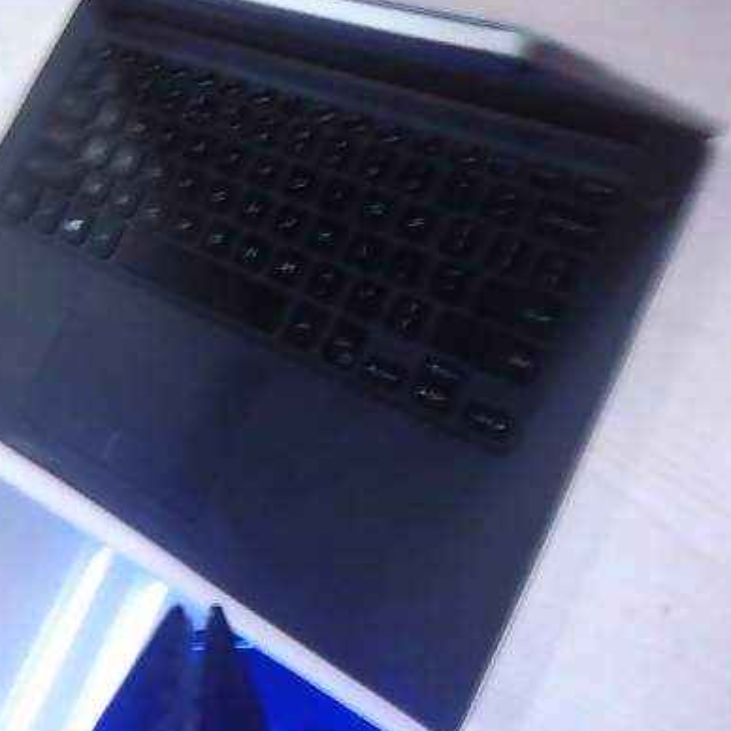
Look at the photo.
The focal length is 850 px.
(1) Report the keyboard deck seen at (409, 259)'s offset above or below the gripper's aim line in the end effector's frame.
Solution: 3.2 inches down.
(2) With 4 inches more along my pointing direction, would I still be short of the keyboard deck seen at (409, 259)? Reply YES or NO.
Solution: YES.
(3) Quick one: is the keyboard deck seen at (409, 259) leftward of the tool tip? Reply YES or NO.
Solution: NO.
